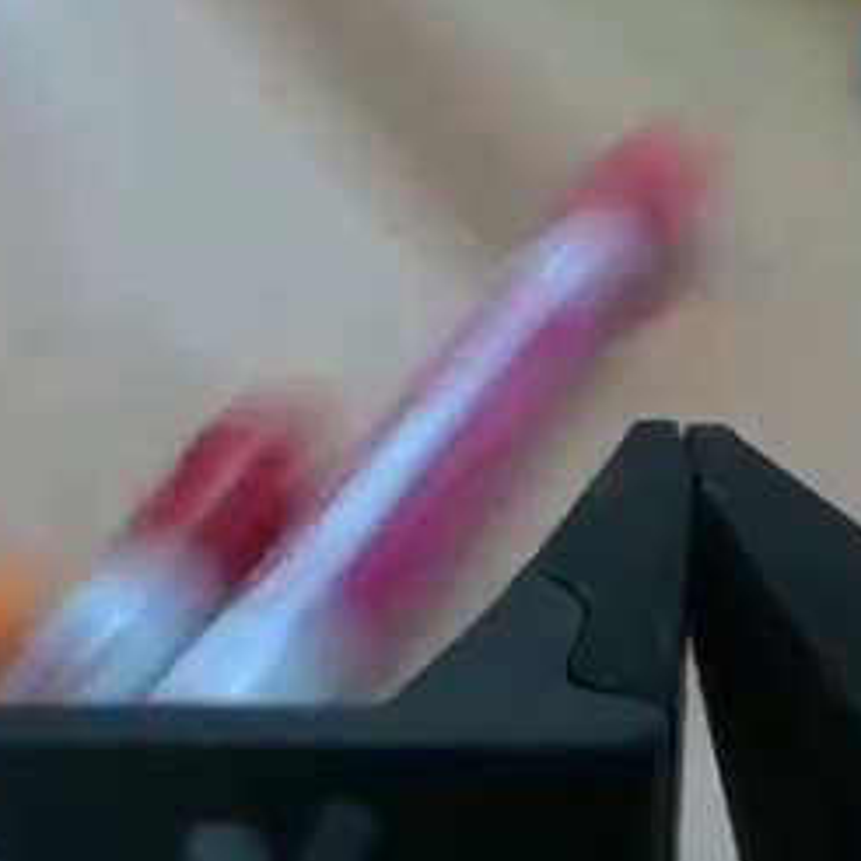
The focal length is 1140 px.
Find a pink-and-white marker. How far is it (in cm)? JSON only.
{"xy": [299, 642], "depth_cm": 13.9}
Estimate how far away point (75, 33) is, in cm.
23.8
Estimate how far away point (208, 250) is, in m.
0.20
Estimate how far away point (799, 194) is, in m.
0.21
